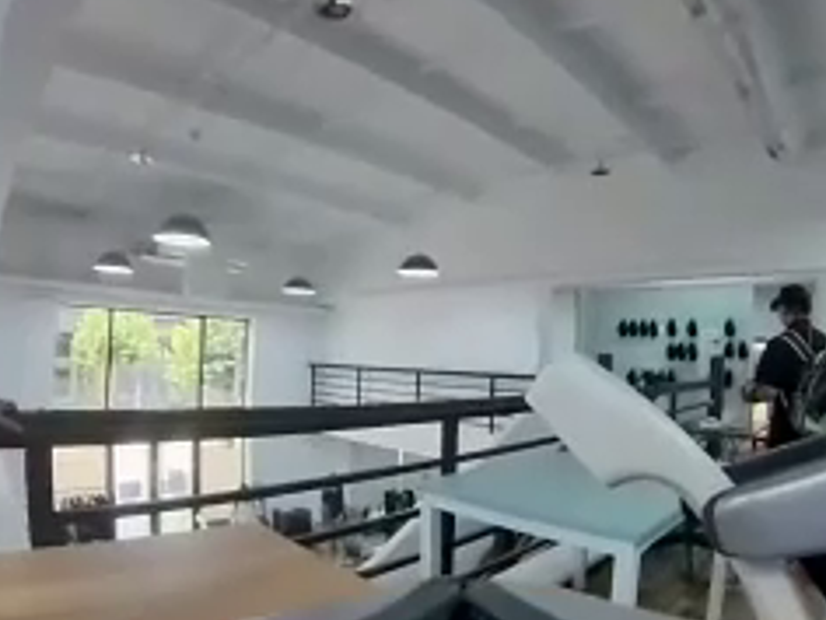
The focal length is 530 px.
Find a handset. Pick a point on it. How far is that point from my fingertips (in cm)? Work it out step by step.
Where the fingertips would meet: pixel (479, 572), depth ≈ 11.0 cm
Handset: pixel (635, 429), depth ≈ 19.7 cm
Ahead = object depth - fingertip depth = 19.7 - 11.0 = 8.7 cm
Right of the fingertips ≈ 6.7 cm
Down from the fingertips ≈ -1.5 cm
Total distance = √(ahead² + right² + down²) = √(8.7² + 6.7² + (-1.5)²) = 11.1 cm
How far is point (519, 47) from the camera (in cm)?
384.6
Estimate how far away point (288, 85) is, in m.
4.490
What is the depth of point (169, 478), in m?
6.645
